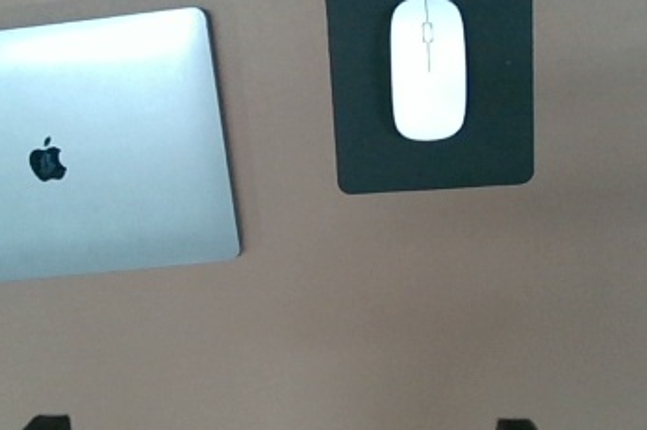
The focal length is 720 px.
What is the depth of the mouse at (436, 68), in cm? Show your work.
Actual span ≈ 6.0 cm
Endpoints: (390, 68), (466, 68)
Span in pixels = 466 − 390 = 76 px
Depth = focal length × actual span ÷ span in pixels = 720 × 6.0 ÷ 76 = 56.8 cm
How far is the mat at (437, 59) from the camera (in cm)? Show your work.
Actual span ≈ 16.4 cm
Endpoints: (331, 66), (533, 53)
Span in pixels = √((533 − 331)² + (66 − 53)²) = 202 px
Depth = focal length × actual span ÷ span in pixels = 720 × 16.4 ÷ 202 = 58.5 cm
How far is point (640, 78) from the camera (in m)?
0.58
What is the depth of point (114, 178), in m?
0.61
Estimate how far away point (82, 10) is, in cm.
58.2
